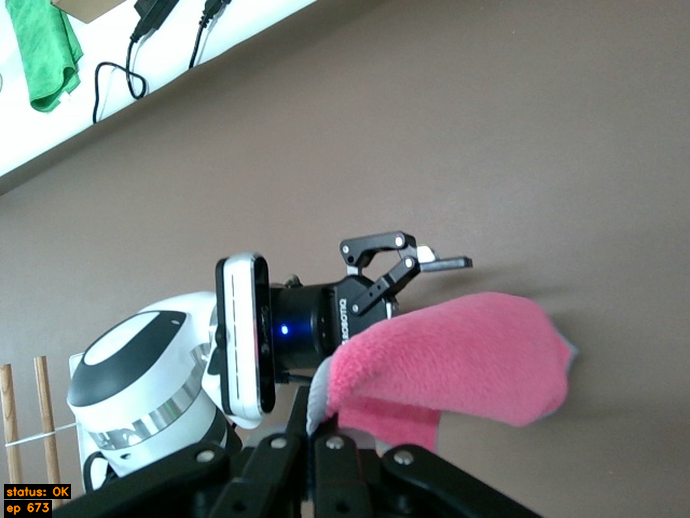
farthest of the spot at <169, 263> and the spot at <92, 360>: The spot at <169, 263>.
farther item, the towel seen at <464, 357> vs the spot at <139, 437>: The spot at <139, 437>.
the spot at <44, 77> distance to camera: 86 cm.
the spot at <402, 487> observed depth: 10 cm.
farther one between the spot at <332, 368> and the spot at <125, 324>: The spot at <125, 324>.
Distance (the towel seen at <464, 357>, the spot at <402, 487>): 9 cm.
